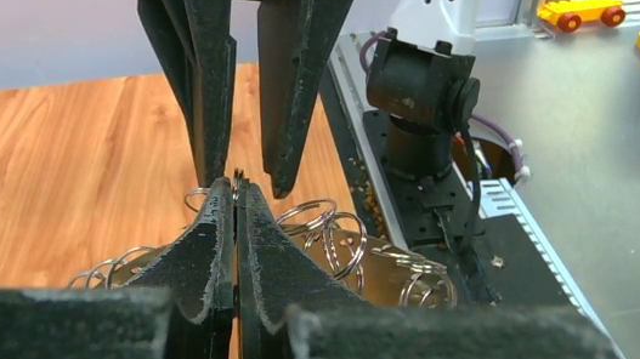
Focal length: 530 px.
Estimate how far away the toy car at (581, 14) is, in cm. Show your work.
True size ≈ 11.0 cm
Edge pixels: (542, 18), (624, 11)
Size in the image = √((624 − 542)² + (18 − 11)²) = 82 px
Distance = focal length × true size ÷ size in the image = 530 × 11.0 ÷ 82 = 71.1 cm
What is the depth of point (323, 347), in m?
0.032
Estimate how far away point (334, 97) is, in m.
0.677
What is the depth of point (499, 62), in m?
0.688
